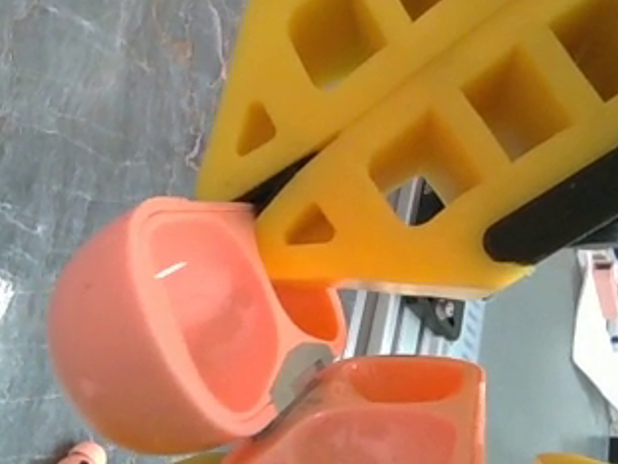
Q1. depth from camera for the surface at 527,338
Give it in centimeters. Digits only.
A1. 66.6

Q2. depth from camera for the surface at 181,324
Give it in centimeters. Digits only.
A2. 7.1

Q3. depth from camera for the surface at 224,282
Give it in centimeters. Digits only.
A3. 8.1

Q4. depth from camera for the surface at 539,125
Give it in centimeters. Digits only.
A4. 8.2

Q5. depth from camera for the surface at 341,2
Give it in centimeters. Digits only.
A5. 9.2

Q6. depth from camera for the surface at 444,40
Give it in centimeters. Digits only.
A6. 8.1

